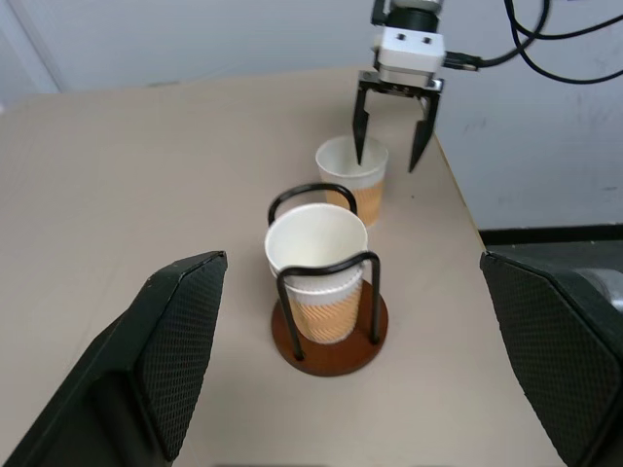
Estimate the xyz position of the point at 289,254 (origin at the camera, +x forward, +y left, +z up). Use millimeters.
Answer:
(298, 17, -15)

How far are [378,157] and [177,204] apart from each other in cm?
25.2

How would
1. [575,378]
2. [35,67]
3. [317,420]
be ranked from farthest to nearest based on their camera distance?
[35,67], [317,420], [575,378]

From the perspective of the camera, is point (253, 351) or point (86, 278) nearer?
point (253, 351)

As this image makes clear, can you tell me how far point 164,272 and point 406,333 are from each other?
0.933 feet

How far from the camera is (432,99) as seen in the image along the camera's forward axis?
0.340 meters

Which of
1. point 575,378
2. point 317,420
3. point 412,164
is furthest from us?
point 412,164

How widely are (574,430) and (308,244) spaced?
0.245 metres

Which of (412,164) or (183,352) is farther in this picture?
(412,164)

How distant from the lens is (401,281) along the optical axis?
0.365 meters

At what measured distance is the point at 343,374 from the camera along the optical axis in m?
0.306

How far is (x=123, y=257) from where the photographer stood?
0.422 m

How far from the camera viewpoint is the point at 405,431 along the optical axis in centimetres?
27.7

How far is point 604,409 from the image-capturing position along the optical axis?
0.198ft

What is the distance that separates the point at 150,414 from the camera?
0.207 feet

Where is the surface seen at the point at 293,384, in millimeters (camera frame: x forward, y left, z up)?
(308, 15, -120)

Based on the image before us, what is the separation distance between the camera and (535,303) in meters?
0.078

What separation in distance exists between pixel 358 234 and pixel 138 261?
262 mm

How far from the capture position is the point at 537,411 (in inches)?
3.05

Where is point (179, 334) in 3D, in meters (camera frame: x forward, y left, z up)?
(0.073, 0.025, -0.019)

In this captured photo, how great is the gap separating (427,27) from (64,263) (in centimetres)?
43.8

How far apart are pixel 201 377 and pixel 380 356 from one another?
0.256 meters

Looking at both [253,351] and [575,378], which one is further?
[253,351]
